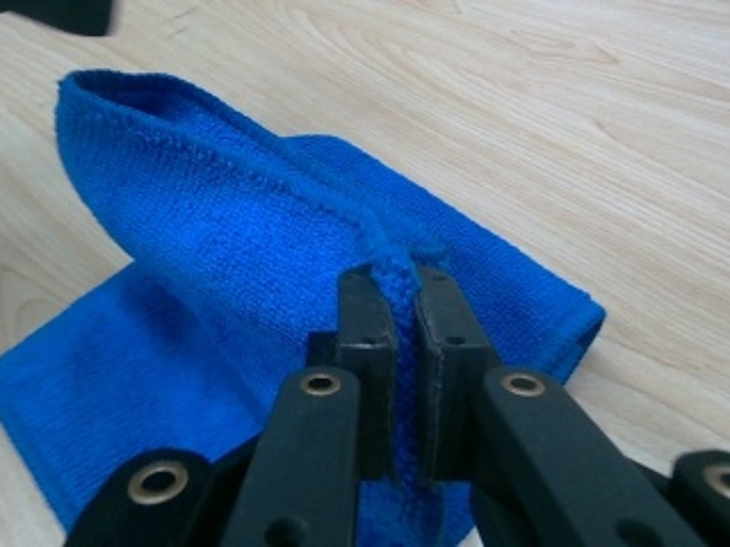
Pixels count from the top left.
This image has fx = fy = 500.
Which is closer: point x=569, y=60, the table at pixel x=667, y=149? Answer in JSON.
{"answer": "table at pixel x=667, y=149"}
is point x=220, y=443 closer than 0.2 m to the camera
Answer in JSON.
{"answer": true}
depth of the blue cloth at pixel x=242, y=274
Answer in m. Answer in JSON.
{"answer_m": 0.111}
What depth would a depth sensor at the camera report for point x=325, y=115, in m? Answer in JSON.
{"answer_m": 0.258}
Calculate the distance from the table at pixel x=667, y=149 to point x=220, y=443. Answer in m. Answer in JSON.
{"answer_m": 0.213}
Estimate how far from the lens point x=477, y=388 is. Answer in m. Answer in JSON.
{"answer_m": 0.072}
